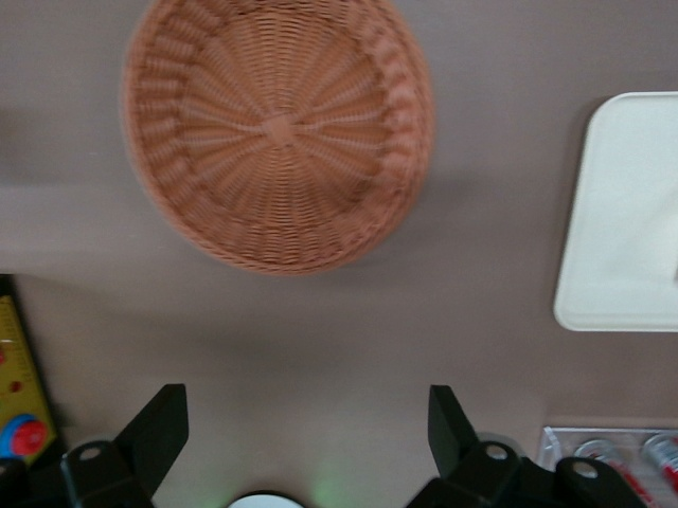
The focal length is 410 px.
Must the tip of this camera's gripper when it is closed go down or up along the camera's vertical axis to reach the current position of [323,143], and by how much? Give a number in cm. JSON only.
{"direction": "up", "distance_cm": 17.4}

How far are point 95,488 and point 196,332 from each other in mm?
464

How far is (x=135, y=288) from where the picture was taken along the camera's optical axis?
0.514 m

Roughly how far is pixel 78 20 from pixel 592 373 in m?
0.705

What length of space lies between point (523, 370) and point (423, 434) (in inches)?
6.44

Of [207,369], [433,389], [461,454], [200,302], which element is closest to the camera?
[461,454]

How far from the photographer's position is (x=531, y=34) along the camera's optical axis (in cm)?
38.9

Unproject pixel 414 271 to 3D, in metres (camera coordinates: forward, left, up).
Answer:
(0.483, -0.086, -0.014)

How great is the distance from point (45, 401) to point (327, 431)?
39.7cm

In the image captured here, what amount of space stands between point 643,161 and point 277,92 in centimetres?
38.4

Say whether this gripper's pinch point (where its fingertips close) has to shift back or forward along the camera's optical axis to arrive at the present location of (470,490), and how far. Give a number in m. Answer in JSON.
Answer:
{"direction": "back", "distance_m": 0.077}

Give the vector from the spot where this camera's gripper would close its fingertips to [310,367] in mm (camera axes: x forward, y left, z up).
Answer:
(378, 29, -90)

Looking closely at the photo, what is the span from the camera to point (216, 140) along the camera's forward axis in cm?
43.4

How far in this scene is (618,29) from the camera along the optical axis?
38.3 centimetres

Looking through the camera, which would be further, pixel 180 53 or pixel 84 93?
pixel 84 93

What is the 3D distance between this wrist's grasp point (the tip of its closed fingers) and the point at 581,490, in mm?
98

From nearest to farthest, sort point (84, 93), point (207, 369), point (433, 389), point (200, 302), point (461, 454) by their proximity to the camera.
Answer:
point (461, 454) → point (433, 389) → point (84, 93) → point (200, 302) → point (207, 369)

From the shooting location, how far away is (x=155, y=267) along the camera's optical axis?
0.502m

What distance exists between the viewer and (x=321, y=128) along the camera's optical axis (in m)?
0.424

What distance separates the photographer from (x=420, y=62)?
0.355m

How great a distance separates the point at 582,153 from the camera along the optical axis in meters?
0.424

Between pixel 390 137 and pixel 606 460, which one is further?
pixel 606 460

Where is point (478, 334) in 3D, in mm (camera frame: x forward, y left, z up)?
(509, -169, -94)

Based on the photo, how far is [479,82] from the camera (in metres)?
0.406

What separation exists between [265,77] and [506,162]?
26.4 cm

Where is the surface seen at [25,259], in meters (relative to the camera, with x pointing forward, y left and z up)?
(0.508, 0.393, 0.000)

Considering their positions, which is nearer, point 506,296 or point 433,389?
point 433,389
